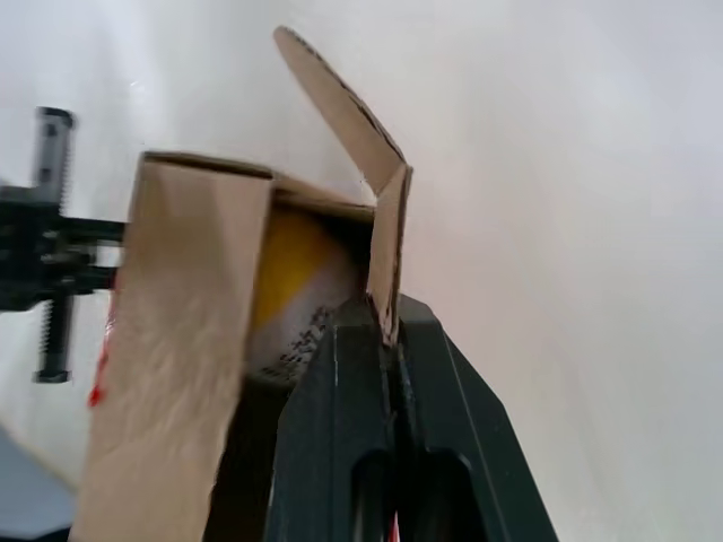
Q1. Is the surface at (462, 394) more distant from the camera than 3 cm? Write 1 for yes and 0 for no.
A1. 1

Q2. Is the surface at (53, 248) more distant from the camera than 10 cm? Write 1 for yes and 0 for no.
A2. 1

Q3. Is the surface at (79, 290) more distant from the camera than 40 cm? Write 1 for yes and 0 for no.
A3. 0

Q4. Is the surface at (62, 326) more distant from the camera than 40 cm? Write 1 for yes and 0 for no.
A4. 0

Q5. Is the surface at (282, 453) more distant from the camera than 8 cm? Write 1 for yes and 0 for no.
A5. 0

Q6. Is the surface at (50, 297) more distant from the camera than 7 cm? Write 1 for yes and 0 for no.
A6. 1

